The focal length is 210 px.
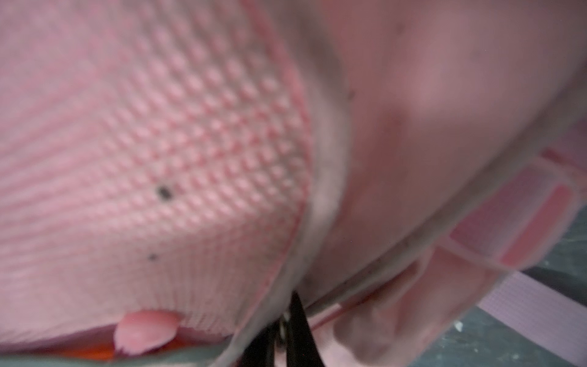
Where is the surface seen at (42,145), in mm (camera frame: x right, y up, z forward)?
(-53, 8, 45)

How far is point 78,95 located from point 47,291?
5.0cm

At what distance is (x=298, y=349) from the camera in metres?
0.065

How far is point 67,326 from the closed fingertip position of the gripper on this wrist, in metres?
0.075

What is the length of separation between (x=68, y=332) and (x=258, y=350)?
0.062 m

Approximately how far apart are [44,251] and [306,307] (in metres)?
0.097

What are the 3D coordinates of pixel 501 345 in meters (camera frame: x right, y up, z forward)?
(0.130, -0.089, 0.122)

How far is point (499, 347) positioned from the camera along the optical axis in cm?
12.3

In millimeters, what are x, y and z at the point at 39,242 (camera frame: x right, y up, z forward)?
(-58, -13, 49)

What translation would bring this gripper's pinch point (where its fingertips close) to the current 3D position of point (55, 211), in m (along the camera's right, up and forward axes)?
(-0.054, 0.045, -0.048)

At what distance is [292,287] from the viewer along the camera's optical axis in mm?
82

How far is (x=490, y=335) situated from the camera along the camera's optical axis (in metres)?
0.123

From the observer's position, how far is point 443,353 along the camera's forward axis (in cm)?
13.2

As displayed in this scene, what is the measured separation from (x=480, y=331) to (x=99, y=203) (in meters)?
0.197

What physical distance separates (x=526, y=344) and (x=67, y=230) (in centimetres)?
21.9

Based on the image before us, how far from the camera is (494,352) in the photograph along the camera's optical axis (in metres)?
0.124

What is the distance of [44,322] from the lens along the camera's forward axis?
61mm

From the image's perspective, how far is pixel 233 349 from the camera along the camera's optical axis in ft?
0.220

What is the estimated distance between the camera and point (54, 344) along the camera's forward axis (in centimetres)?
6.7

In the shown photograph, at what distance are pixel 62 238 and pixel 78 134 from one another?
0.024 metres
